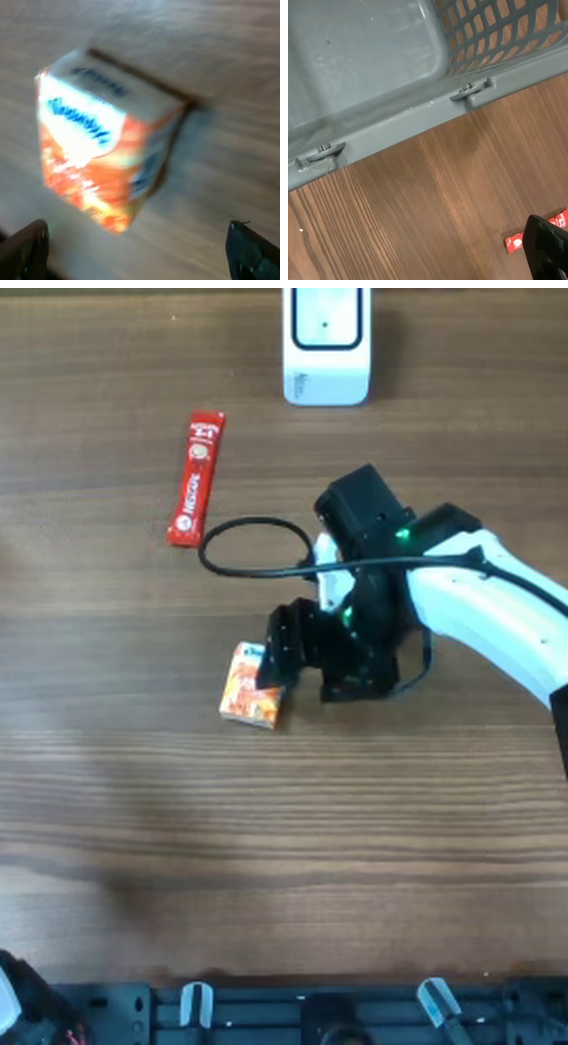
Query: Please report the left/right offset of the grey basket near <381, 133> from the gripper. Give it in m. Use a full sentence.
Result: Relative to the jaws, the side-to-side position of the grey basket near <381, 133> is 0.009 m left.
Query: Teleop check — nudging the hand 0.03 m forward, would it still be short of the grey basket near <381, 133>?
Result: yes
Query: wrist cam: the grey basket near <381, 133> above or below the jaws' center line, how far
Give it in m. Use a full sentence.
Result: In the wrist camera image, the vertical offset of the grey basket near <381, 133> from the gripper's pointing line is 0.006 m up.
